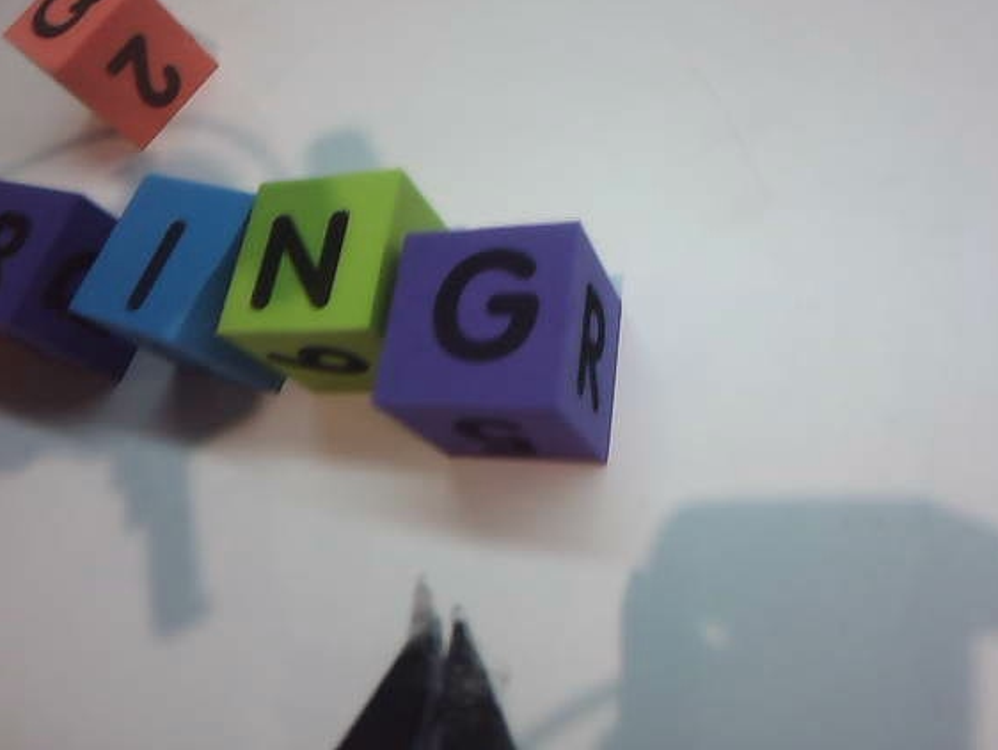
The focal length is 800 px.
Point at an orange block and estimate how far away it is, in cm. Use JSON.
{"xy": [103, 38], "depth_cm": 32.3}
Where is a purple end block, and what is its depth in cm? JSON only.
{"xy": [498, 363], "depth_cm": 19.6}
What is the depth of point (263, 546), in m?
0.254
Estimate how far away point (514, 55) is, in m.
0.308
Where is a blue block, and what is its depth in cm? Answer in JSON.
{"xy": [155, 287], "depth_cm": 24.7}
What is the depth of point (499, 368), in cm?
19.5
